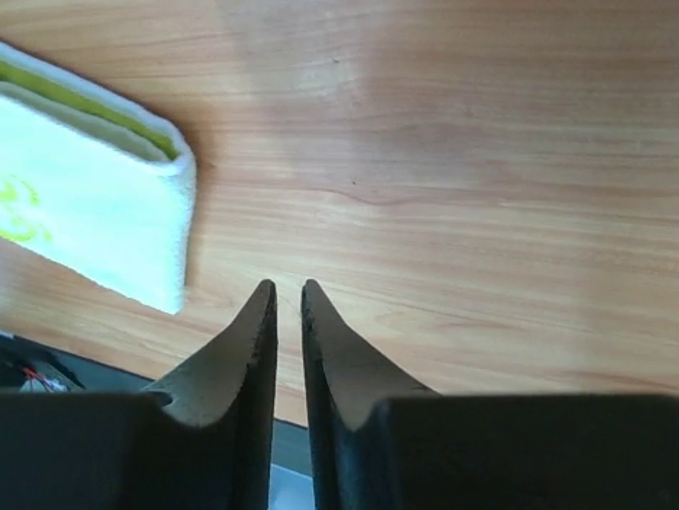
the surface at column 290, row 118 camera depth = 152 mm
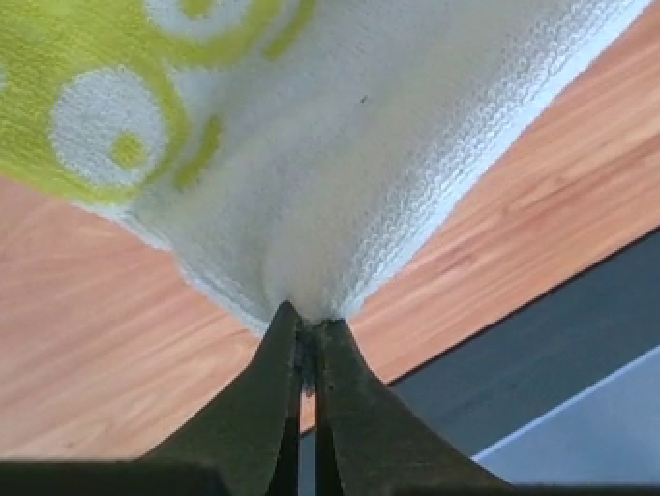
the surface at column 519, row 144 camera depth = 261 mm
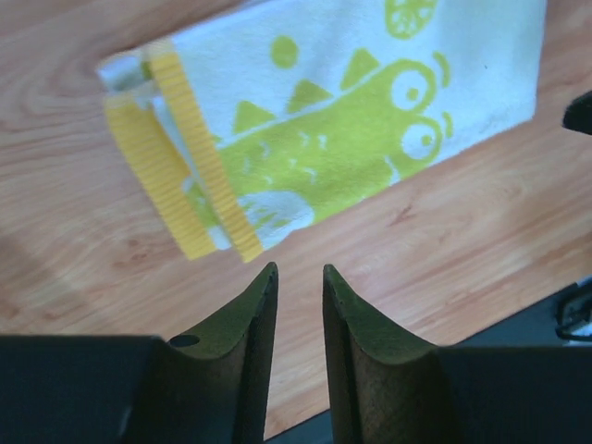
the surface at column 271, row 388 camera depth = 345 mm
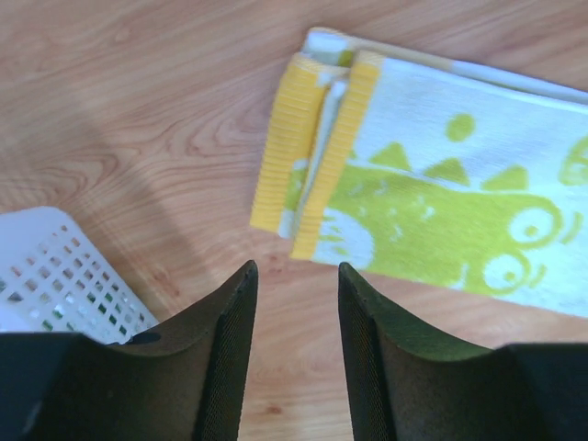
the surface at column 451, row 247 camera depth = 224 mm
